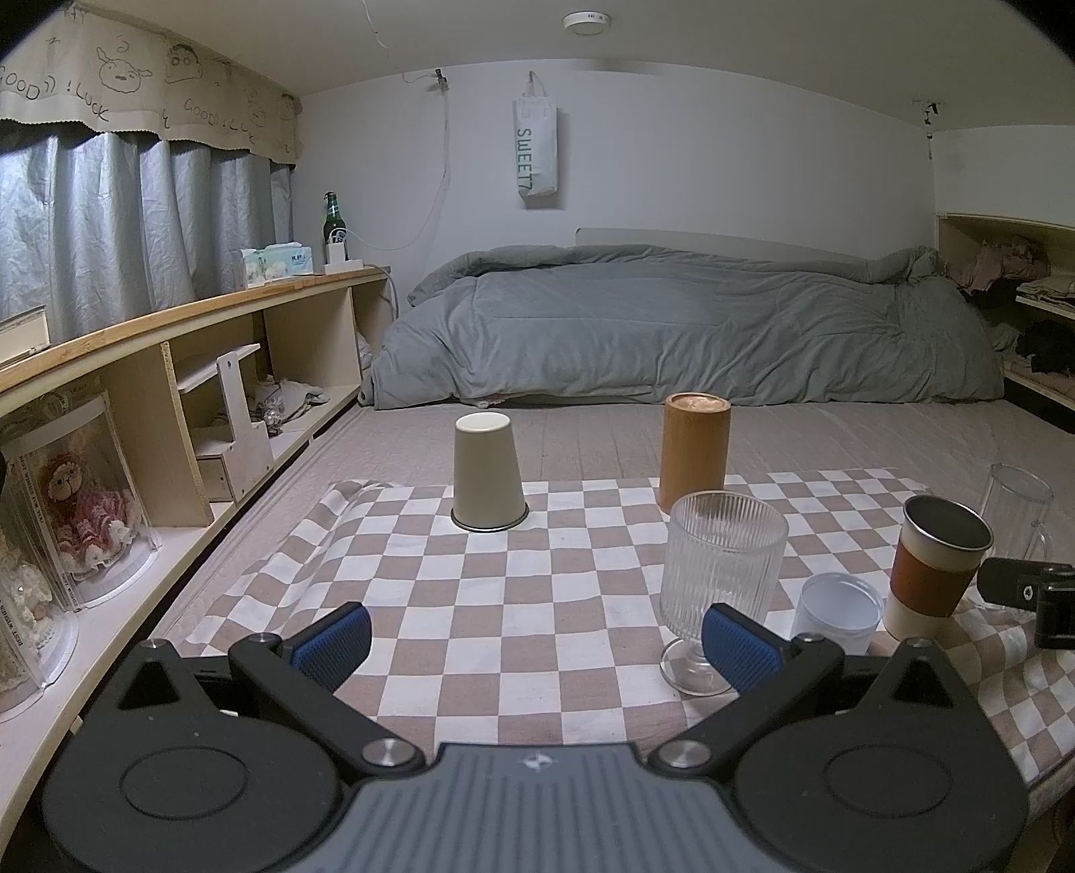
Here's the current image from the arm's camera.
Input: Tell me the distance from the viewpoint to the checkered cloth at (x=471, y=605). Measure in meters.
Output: Somewhere near 0.404 meters.
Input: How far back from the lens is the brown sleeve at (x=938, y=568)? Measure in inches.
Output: Roughly 10.7 inches.
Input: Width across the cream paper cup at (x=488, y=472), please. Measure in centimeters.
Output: Something like 6.8 centimeters.
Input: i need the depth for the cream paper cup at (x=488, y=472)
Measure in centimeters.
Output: The camera is 49.5 centimeters from the cream paper cup at (x=488, y=472).
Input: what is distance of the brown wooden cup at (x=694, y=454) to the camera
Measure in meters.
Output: Roughly 0.481 meters from the viewpoint.
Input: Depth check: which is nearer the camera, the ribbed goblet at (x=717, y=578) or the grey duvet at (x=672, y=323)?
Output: The ribbed goblet, it seems.
